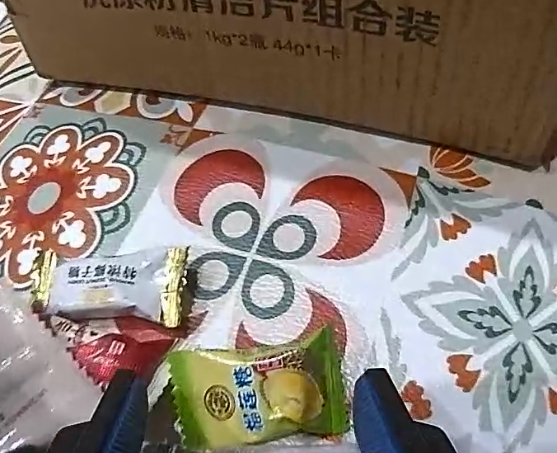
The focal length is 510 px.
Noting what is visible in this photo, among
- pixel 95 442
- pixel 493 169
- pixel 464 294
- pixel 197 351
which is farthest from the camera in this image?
pixel 493 169

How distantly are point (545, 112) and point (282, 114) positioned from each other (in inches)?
4.09

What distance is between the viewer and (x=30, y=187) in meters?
0.198

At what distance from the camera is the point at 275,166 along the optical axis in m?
0.191

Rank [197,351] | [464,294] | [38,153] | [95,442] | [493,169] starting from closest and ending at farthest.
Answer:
[95,442], [197,351], [464,294], [493,169], [38,153]

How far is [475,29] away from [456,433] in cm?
11.9

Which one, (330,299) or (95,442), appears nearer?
(95,442)

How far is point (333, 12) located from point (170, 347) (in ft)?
0.380

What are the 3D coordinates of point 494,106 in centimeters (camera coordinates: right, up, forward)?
(7.4, 4.1, 16.0)

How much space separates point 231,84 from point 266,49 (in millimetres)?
27

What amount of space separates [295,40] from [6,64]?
188mm

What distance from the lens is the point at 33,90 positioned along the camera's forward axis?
0.777 feet

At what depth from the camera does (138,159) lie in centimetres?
19.9

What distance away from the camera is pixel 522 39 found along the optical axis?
134mm

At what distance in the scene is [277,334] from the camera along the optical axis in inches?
6.01

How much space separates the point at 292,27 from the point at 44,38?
0.120 m

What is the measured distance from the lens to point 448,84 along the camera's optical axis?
0.526ft

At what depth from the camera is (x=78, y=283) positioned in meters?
0.155

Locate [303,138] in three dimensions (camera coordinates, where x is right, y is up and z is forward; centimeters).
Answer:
(1.0, 3.5, 19.7)

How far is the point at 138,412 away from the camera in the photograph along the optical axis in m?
0.107

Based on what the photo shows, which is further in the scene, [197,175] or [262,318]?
[197,175]

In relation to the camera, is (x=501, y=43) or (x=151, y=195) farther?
(x=151, y=195)

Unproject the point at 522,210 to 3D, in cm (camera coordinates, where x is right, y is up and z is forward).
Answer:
(9.0, 0.6, 17.1)
